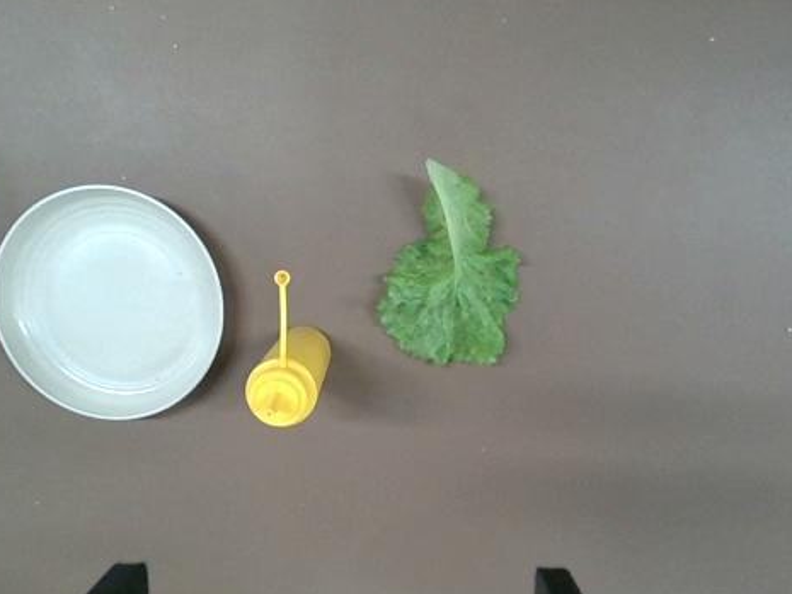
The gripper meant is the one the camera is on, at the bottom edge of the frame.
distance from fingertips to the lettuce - 0.399 meters
